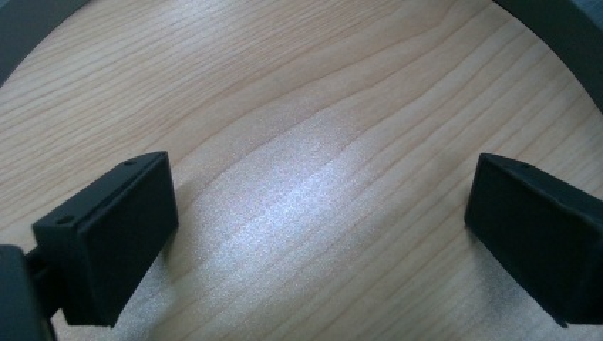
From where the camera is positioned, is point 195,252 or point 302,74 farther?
point 302,74

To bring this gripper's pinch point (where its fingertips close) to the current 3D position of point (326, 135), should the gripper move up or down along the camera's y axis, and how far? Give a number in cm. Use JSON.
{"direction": "up", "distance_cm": 1.9}

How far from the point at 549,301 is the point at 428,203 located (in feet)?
0.131

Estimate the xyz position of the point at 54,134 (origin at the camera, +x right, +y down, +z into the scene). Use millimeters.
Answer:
(-86, -12, 107)

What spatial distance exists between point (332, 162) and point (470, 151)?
0.049m

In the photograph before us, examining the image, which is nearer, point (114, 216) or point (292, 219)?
point (114, 216)

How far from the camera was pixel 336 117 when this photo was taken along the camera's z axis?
0.112 meters

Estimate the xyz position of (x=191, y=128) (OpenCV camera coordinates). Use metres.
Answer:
(-0.038, -0.015, 0.109)

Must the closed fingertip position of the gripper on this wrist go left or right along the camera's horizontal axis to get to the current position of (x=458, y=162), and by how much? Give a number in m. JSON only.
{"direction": "right", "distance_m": 0.044}

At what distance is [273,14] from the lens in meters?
0.132

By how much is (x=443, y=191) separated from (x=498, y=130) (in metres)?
0.034

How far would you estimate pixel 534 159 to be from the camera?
0.350 ft

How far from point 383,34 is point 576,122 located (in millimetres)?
80

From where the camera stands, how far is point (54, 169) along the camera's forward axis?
0.101m

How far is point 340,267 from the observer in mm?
91

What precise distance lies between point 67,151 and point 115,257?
0.066 meters

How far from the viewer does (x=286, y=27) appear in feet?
0.423

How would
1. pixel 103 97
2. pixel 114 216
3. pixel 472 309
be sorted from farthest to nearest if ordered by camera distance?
1. pixel 103 97
2. pixel 472 309
3. pixel 114 216

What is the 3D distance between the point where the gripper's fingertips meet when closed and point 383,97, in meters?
0.040

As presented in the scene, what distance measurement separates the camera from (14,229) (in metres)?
0.093

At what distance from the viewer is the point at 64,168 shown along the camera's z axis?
0.102 meters

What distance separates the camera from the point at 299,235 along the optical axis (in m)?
0.095

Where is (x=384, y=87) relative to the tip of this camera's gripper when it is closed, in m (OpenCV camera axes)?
(0.022, -0.038, 0.005)

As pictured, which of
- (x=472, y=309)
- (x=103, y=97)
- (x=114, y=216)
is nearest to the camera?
(x=114, y=216)

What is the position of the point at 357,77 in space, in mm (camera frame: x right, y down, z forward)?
(22, -36, 119)

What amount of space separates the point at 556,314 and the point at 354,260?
47 millimetres
